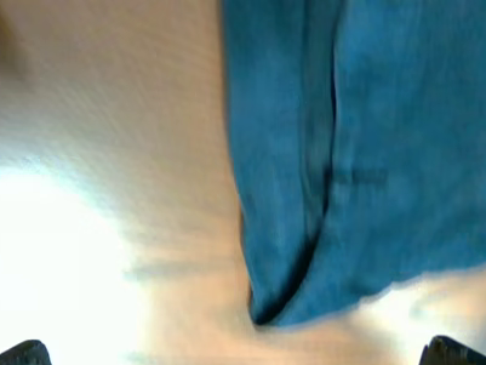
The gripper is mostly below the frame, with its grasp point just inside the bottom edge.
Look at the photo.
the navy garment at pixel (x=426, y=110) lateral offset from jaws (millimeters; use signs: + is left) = -115
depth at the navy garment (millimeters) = 238
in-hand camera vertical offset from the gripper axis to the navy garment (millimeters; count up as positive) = 26
